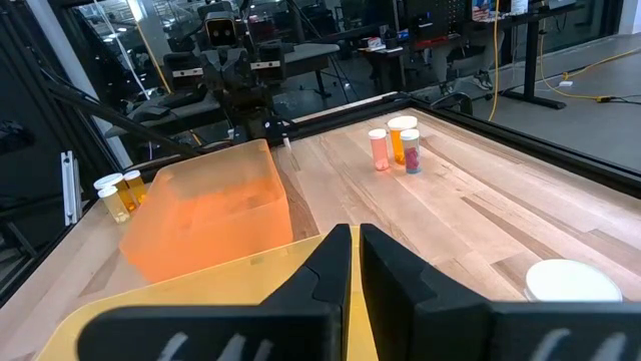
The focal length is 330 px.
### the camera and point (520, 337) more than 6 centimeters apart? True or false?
false

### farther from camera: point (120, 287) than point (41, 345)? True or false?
true

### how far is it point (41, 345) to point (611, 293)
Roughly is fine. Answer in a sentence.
The segment joining point (41, 345) and point (611, 293) has a length of 48 centimeters.

